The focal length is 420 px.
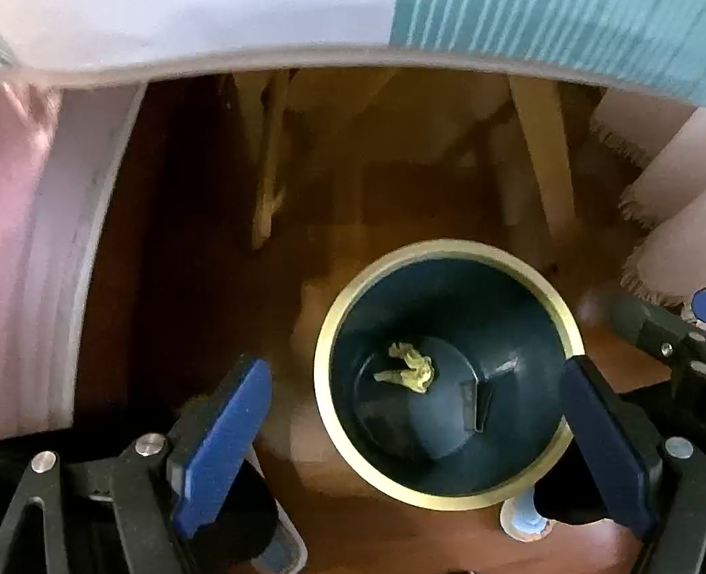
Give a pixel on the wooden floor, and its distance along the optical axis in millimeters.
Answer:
(384, 556), 473 millimeters

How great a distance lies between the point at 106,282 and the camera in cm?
35.0

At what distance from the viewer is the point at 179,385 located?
21.68 inches

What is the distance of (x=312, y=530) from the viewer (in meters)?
0.485

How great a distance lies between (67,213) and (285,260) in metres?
0.378

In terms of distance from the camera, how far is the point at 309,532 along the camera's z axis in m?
0.484

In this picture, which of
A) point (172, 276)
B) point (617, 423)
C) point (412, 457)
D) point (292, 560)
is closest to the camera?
point (617, 423)

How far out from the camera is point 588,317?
0.591 meters

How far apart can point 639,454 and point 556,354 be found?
36.2 cm

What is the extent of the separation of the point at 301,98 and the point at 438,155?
0.292 metres

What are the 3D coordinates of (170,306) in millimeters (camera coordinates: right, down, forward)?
(-280, 35, 592)

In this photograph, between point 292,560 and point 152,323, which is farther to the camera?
point 152,323

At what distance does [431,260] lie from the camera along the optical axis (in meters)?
0.375

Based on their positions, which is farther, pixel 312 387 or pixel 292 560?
pixel 312 387

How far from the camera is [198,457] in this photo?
3.04 inches

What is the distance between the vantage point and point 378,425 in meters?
0.542

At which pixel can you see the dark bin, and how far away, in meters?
(343, 306), 0.349 meters

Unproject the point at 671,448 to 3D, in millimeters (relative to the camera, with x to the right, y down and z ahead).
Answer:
(64, 36, 63)

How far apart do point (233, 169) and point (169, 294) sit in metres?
0.242
